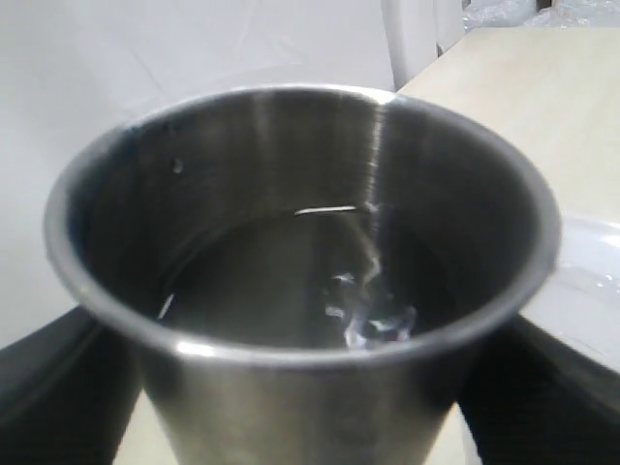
Which is closer to the camera if you compare the point at [232, 145] and the point at [197, 35]?
point at [232, 145]
Can you tell if the point at [51, 80] is more than 0.2 m away from the camera?
yes
What's the range from the camera to the point at [227, 201], in meters? Digits only.
0.140
Let me know the depth of the point at [281, 296]. [meters] Digits only.
0.151
Range to the point at [356, 172], in meters? Digits only.
0.140
How far does the camera sit from the point at [264, 213], in meters? Digits only.
0.148
Find the distance between the point at [227, 201] and the point at [356, 172]. [meters] Digits only.
0.039
